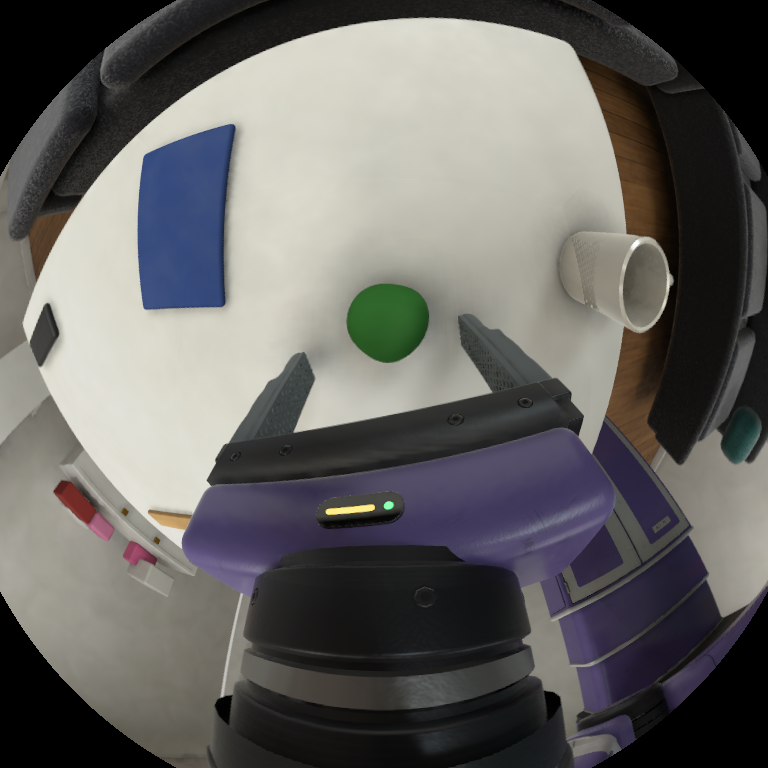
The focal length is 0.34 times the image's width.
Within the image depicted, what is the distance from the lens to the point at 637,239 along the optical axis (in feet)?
0.285

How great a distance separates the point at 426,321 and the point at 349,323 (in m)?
0.047

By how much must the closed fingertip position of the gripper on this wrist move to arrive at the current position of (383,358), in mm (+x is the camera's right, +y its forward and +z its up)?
(0, -28, -10)

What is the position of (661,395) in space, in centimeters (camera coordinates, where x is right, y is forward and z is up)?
(159.5, 90.4, -6.6)

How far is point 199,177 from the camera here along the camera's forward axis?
0.116 metres

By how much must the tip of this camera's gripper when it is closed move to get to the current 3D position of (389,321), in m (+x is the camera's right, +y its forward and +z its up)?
(0.004, -0.042, 0.009)

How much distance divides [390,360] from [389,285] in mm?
46

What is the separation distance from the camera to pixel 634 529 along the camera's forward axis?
1.343ft

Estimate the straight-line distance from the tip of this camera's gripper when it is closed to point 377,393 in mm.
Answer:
51

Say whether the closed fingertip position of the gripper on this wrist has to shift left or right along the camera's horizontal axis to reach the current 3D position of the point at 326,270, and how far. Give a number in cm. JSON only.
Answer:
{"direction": "left", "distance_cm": 4.0}

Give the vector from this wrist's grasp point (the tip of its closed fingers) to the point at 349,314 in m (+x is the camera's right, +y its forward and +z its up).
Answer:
(-0.021, -0.026, 0.017)

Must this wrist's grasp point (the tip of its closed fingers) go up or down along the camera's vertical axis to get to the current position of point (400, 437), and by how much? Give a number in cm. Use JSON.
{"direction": "down", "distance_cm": 4.0}

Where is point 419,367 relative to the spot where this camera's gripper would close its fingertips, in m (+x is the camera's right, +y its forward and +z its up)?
(0.029, 0.026, -0.012)

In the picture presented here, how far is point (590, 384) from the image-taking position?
222 mm

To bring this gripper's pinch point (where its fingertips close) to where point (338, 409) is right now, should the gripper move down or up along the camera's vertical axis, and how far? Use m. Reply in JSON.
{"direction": "down", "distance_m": 0.048}

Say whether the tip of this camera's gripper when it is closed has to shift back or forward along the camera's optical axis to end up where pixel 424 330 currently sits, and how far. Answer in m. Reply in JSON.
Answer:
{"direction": "back", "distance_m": 0.031}

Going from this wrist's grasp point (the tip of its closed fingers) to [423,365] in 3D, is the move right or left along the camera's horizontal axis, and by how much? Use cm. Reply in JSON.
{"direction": "right", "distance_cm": 3.2}

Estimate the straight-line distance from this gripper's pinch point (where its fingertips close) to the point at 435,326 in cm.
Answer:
4.4

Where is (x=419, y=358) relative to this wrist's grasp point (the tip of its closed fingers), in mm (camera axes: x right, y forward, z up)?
(29, 22, -5)

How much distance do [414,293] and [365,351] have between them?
0.150 feet
